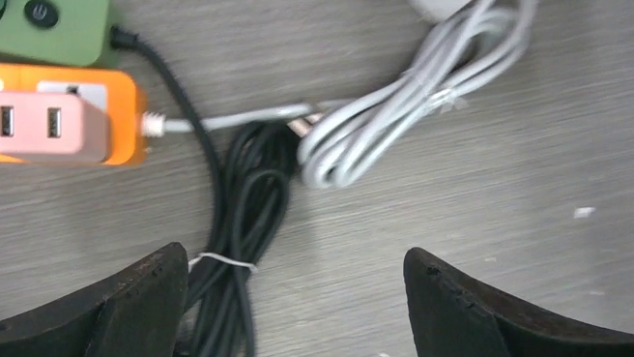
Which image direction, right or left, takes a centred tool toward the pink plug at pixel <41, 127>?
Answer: left
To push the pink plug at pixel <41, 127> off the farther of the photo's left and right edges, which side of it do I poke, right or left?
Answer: left
